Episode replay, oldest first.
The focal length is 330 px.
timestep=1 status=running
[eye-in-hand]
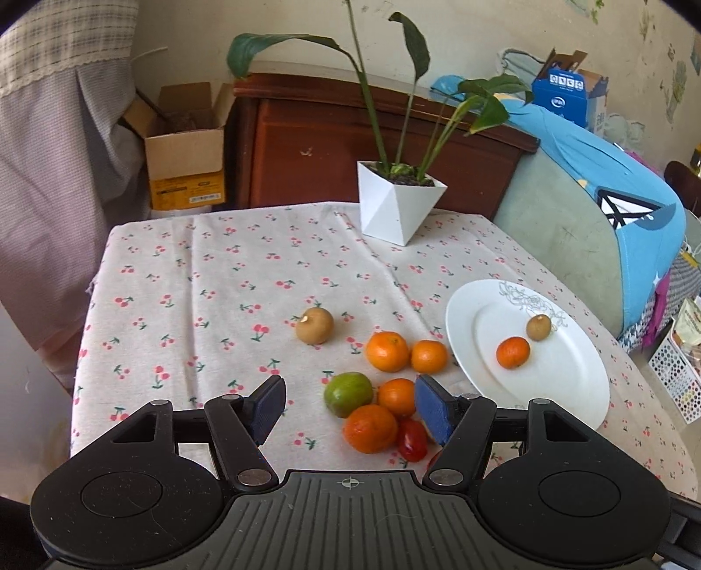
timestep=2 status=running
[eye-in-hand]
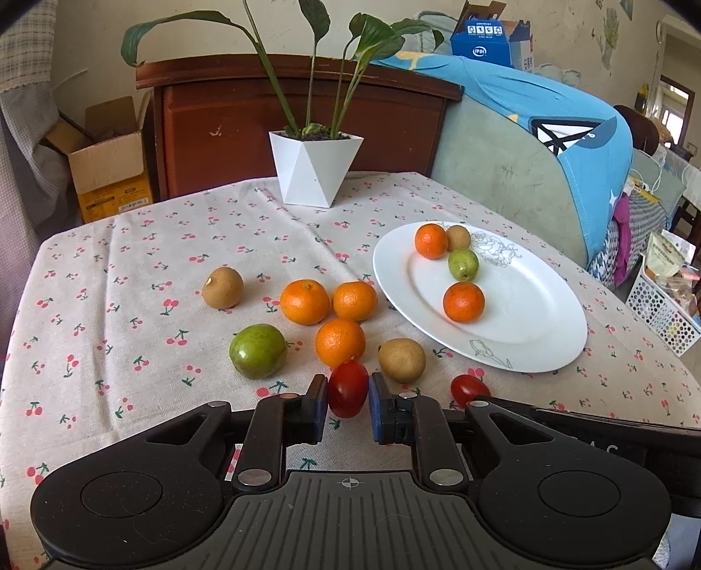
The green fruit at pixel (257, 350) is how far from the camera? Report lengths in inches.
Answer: about 6.5 inches
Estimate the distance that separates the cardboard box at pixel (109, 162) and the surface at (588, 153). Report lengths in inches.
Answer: about 26.8 inches
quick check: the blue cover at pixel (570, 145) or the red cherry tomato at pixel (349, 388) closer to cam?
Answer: the red cherry tomato
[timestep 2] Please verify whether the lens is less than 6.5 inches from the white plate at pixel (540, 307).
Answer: nope
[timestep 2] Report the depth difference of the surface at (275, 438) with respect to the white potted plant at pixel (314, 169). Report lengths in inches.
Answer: about -10.2 inches
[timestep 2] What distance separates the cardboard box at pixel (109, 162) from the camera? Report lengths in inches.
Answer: about 14.0 inches
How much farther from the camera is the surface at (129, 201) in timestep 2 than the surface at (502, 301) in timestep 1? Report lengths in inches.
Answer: 3.3 inches
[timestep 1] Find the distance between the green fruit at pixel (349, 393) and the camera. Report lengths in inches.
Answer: about 7.9 inches
